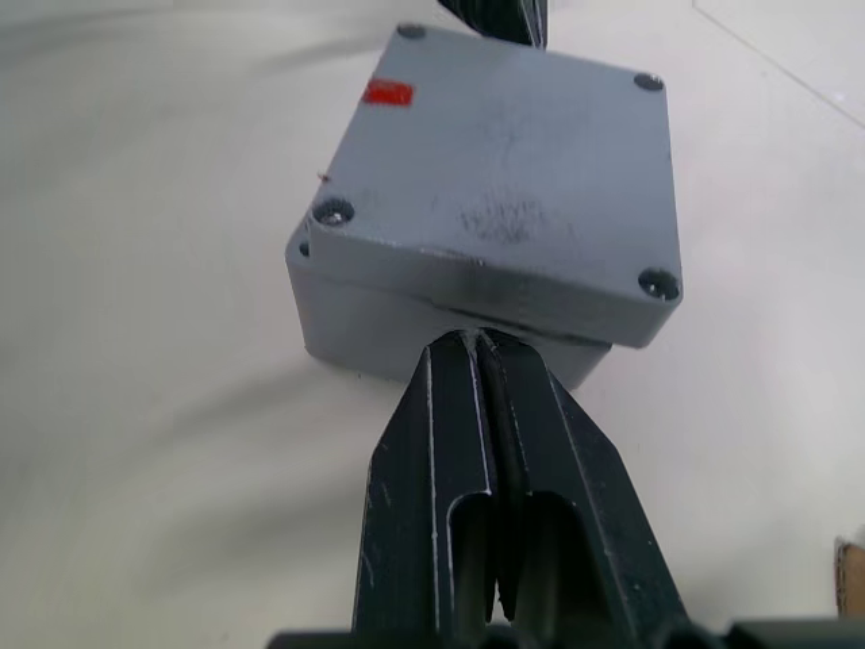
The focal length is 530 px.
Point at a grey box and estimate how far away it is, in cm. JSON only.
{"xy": [500, 196], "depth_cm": 10.1}
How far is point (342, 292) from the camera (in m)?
0.108
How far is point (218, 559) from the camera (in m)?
0.108
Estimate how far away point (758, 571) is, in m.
0.118
